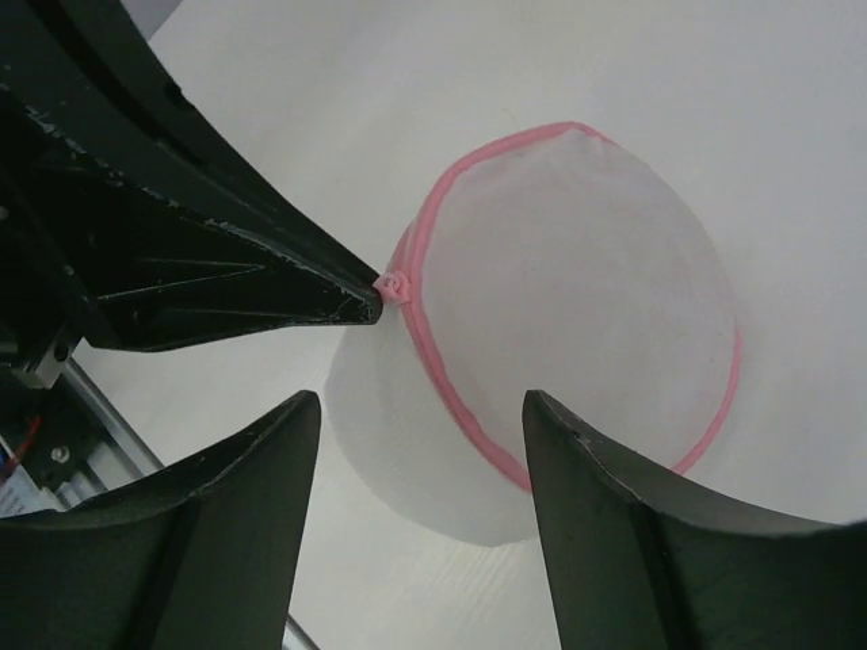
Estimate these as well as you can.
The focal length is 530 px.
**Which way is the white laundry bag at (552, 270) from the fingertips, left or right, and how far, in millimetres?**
I'd say 47 mm right.

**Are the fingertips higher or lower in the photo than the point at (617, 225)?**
The fingertips are lower in the photo.

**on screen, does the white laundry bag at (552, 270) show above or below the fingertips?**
In the photo, the white laundry bag at (552, 270) is above the fingertips.

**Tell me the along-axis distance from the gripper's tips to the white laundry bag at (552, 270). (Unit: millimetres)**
Something like 59 mm.

